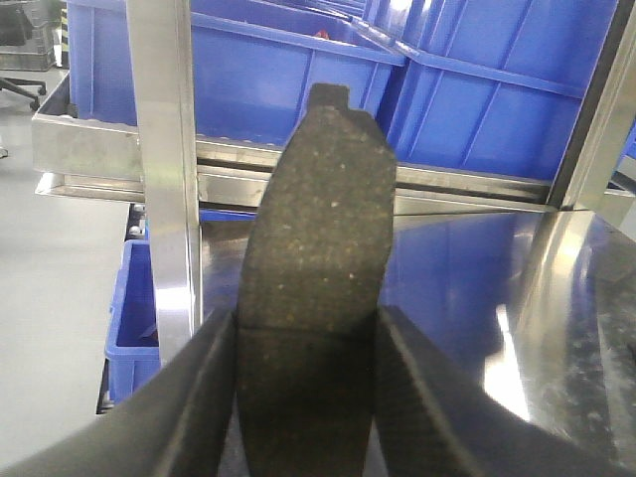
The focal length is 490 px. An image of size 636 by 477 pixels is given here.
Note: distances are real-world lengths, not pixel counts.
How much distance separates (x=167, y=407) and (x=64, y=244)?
83.50 inches

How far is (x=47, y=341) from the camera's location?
5.013ft

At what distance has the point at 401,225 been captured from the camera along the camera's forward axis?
694 millimetres

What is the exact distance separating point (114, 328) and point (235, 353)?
2.737ft

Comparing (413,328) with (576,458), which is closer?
(576,458)

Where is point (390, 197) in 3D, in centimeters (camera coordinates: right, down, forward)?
(1.9, -0.4, 11.1)

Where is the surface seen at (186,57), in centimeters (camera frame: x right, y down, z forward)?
(-13.2, -17.4, 53.6)

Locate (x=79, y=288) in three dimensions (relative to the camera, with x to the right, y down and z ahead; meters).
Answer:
(-0.811, 0.256, 1.754)

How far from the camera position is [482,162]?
82.1 centimetres

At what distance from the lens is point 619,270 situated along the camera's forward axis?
0.63 metres

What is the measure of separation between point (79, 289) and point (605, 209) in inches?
63.75

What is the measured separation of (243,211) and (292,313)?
22.61 inches

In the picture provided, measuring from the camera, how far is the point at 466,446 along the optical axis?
0.07m

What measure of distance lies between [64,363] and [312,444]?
1572 mm

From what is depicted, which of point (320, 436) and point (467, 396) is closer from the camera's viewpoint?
point (467, 396)

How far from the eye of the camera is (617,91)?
0.69 metres

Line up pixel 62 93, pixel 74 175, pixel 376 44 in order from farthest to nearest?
1. pixel 376 44
2. pixel 62 93
3. pixel 74 175

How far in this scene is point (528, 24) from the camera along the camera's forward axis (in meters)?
0.72

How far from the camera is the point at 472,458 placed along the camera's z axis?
0.204 ft

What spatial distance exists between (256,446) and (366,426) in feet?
0.09

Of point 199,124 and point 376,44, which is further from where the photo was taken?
point 376,44

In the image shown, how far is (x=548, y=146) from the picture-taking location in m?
0.83

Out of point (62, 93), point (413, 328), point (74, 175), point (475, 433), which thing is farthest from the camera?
point (62, 93)
